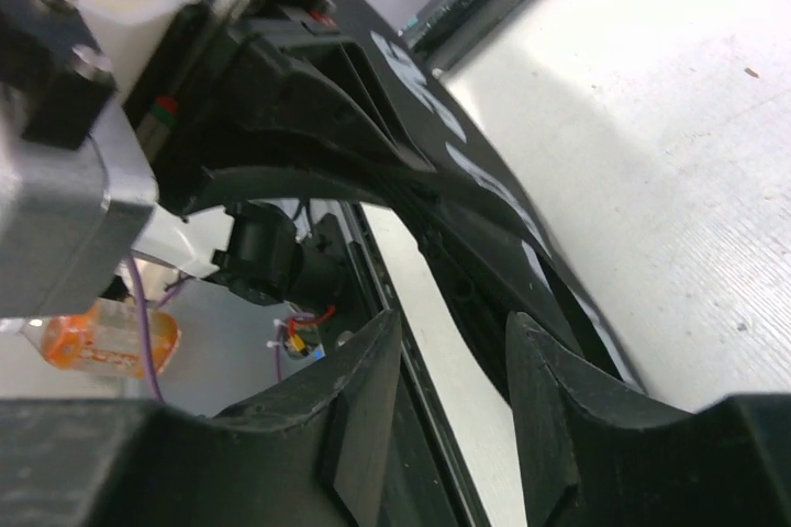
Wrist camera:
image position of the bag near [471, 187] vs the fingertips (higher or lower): higher
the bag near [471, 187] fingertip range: 0.083 meters
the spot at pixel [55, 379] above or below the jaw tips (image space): below
